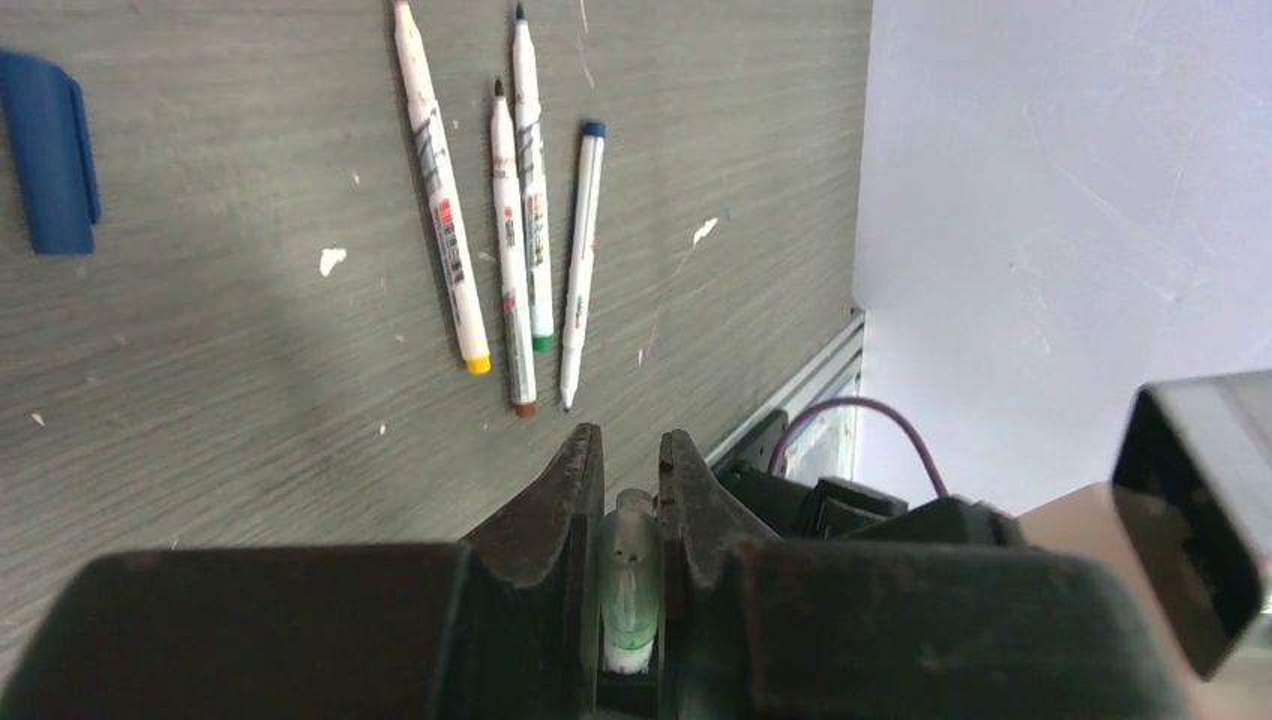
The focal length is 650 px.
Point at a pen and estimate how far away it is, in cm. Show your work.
Position in the image: (594, 128)
Edge pixels: (567, 411), (595, 120)
Size in the image = √((595 - 567)² + (411 - 120)²) = 292 px
True size ≈ 13.0 cm
Distance from the camera = focal length · true size / size in the image = 650 · 13.0 / 292 = 28.9 cm
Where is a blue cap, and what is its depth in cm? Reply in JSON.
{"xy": [41, 96], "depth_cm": 13.5}
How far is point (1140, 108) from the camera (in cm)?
47.6
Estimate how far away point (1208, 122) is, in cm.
45.7
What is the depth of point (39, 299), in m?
0.149
